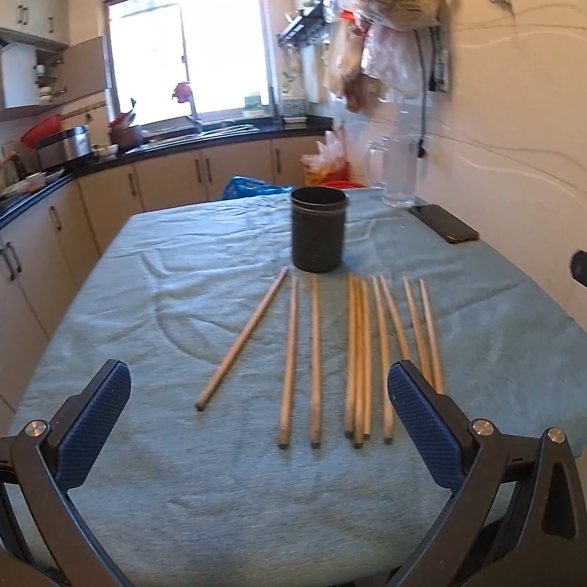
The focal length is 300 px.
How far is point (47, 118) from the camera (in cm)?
141.6
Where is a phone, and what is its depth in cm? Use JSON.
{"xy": [455, 231], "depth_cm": 46.5}
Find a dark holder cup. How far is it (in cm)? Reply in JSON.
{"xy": [318, 207], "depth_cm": 35.5}
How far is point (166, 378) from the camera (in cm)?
26.7
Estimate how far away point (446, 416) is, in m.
0.068
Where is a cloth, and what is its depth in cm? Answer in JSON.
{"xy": [187, 496], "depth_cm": 16.5}
